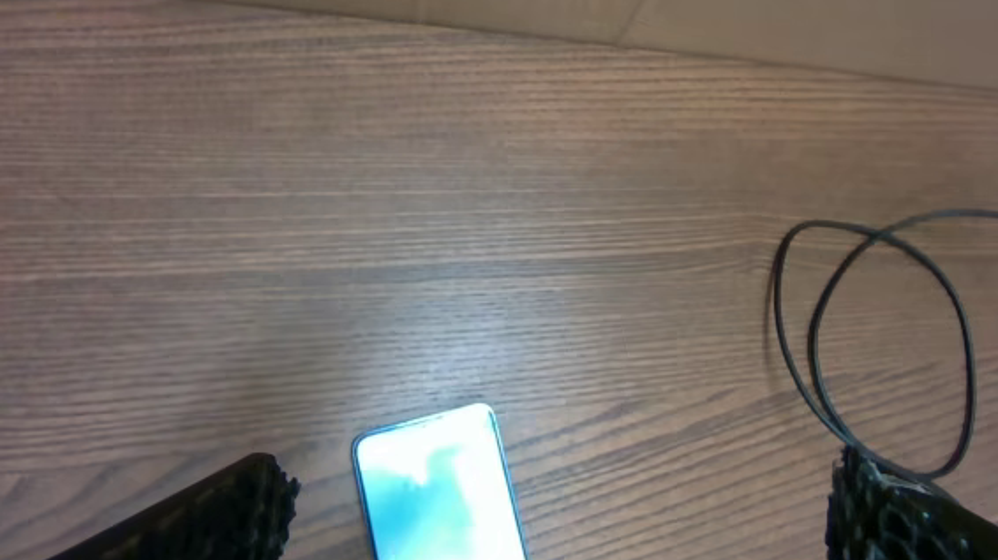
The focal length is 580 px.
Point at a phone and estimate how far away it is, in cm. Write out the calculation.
Pixel: (429, 462)
Opposite edges: (368, 529), (513, 498)
Apparent size = √((513 - 368)² + (529 - 498)²) = 148 px
Actual size ≈ 7.5 cm
Distance from the camera = focal length · actual size / apparent size = 580 · 7.5 / 148 = 29.4 cm
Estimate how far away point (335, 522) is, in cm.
28.8
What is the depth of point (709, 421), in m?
0.37
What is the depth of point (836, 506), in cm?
9.5
